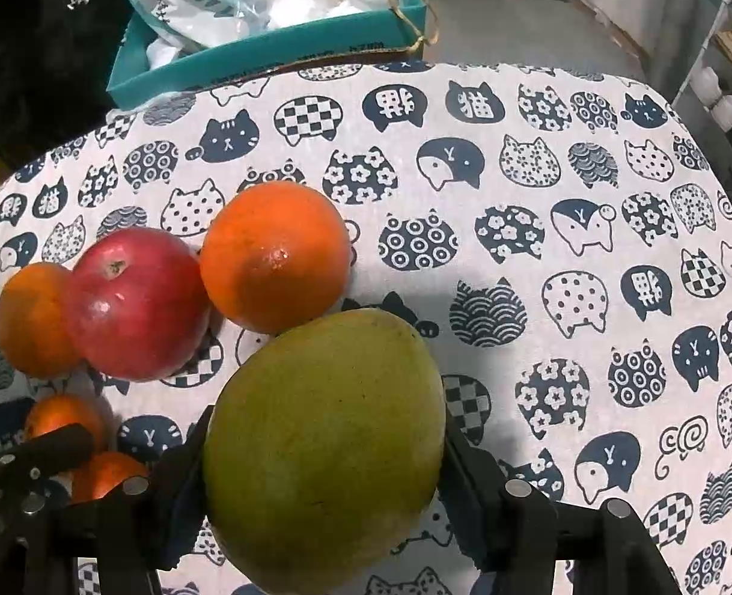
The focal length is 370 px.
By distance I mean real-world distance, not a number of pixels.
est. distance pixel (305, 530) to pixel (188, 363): 13.1 cm
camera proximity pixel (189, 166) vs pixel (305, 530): pixel (305, 530)
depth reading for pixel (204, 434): 8.5 cm
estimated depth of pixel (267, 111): 20.4 cm
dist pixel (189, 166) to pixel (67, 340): 12.8 cm
